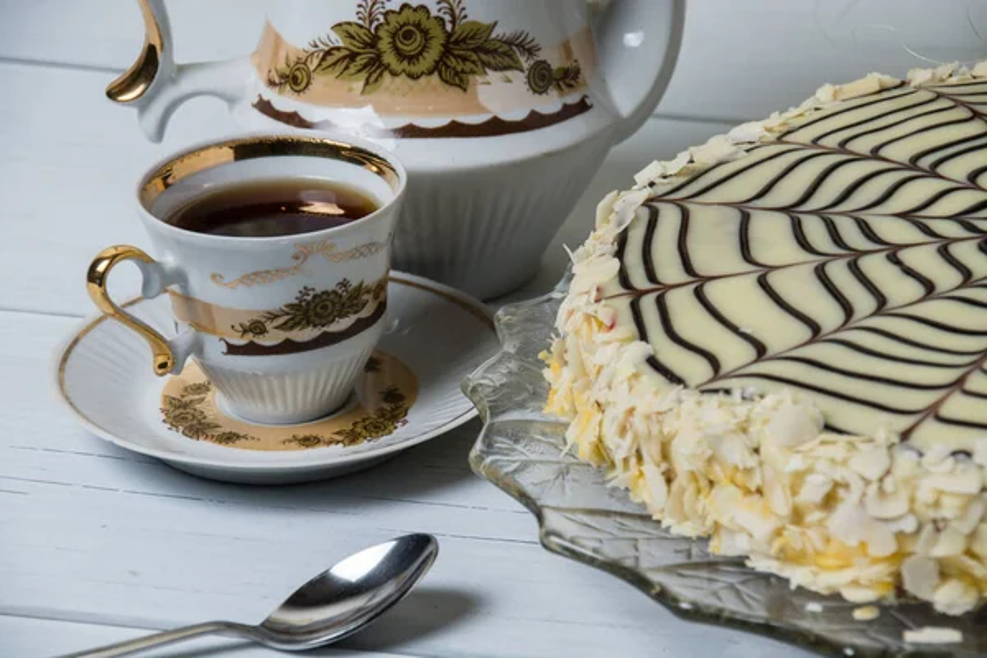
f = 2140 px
Compute the depth of the saucer at pixel (282, 449) in camera coordinates. Measure in mm. Just the number.
Answer:
609
Which lies at the greater depth: the white porcelain teacup at pixel (265, 283) or pixel (780, 550)?
Answer:
white porcelain teacup at pixel (265, 283)
Distance from camera to the teacup handle at pixel (148, 290): does it exceed 290 mm?
Answer:
yep
Camera-to-spoon bowl at pixel (349, 594) range? Measure in mm. Just the number.
Answer:
557
